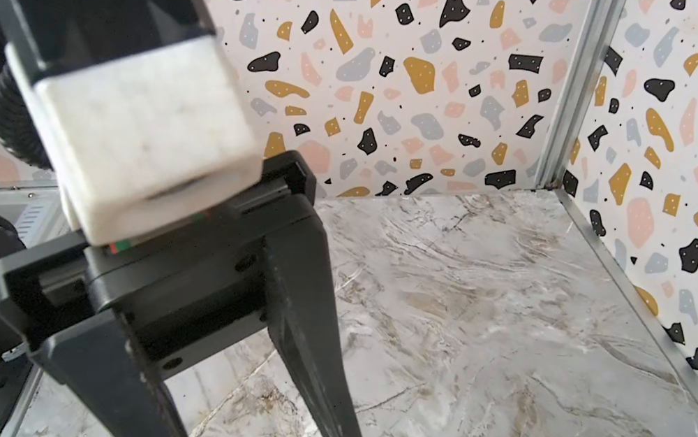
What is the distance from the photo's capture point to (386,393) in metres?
0.494

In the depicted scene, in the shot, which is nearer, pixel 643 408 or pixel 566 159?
pixel 643 408

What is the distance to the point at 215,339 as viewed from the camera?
0.581 ft

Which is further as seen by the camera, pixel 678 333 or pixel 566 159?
pixel 566 159

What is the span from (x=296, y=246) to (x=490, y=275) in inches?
20.94

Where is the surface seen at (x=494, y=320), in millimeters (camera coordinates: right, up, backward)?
(179, -119, -576)

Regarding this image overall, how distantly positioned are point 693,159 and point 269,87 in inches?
22.18

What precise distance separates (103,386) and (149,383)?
0.012 m

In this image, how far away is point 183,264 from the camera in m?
0.139

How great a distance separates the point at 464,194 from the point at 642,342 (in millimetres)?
323

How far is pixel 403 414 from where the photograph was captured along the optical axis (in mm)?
476

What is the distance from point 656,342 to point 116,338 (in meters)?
0.639

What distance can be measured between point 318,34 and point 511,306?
440mm

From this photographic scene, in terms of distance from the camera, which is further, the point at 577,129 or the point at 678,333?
the point at 577,129

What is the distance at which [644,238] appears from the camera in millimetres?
632

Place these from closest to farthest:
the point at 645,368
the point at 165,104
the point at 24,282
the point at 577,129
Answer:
1. the point at 165,104
2. the point at 24,282
3. the point at 645,368
4. the point at 577,129

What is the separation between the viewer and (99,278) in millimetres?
133

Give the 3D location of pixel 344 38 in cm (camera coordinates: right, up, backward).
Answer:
(-0.7, 24.1, -69.5)

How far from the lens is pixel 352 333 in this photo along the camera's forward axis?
21.80 inches

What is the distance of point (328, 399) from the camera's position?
0.461ft

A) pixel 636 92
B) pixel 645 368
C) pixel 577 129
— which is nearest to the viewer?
pixel 645 368

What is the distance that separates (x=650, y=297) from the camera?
24.44 inches

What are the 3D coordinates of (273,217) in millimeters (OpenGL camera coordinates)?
(-25, 0, -152)
